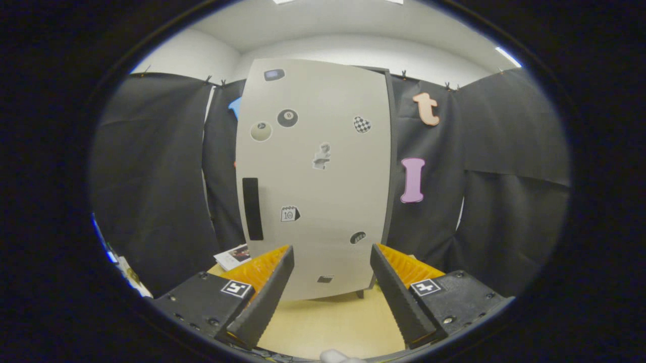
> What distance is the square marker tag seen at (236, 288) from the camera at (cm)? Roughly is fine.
7 centimetres, roughly.
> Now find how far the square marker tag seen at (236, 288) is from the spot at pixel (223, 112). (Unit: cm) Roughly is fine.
roughly 137 centimetres
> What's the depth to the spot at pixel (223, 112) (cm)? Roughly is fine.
Somewhere near 95 centimetres.
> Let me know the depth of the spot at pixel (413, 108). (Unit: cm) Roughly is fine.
Approximately 74 centimetres.
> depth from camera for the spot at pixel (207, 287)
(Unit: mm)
The camera is 60 millimetres from the spot at pixel (207, 287).
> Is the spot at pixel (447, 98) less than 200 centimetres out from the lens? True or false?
True.
